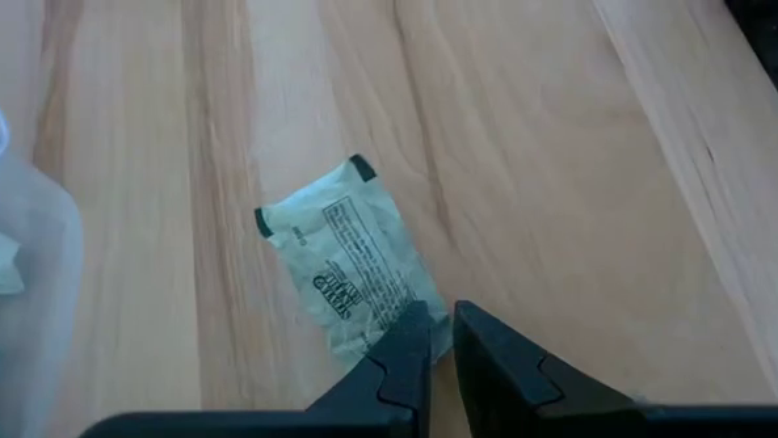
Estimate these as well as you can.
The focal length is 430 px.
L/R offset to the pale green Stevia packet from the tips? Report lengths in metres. Left by 0.022 metres.
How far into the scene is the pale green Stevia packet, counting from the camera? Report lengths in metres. Roughly 0.103 metres.
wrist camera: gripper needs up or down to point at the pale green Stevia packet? Up.
